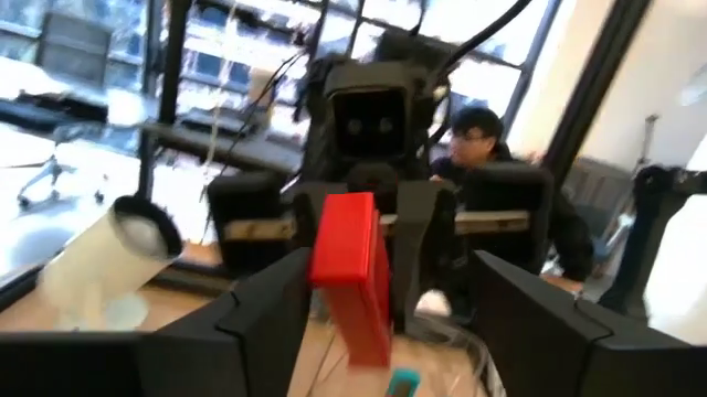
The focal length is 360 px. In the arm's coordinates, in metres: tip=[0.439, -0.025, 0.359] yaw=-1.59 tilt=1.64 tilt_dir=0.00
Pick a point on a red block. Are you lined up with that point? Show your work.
Red block: pixel (349, 275)
Going straight down, the gripper lands at: (372, 314)
Error right in the picture ≈ -0.013 m
Error up in the picture ≈ -0.012 m (as if seen from straight overhead; perspective puts the point's pixel above the landing spot)
Picture right, in the arm's axes = (cos(yaw), sin(yaw)) = (cos(-1.59), sin(-1.59)) = (-0.019, -1.000)
Picture up, in the arm's axes = (-sin(yaw), cos(yaw)) = (1.000, -0.019)
Move = error right × picture right + error up × picture up = -0.013 × (-0.019, -1.000) + (-0.012) × (1.000, -0.019) = (-0.012, 0.013) m
Target = tip + move = (0.439, -0.025) + (-0.012, 0.013) = (0.427, -0.012) m
Length of the move = √((-0.012)² + 0.013²) = 0.018 m
Lined up (within 0.02 m)? 0.018 < 0.02, so yes
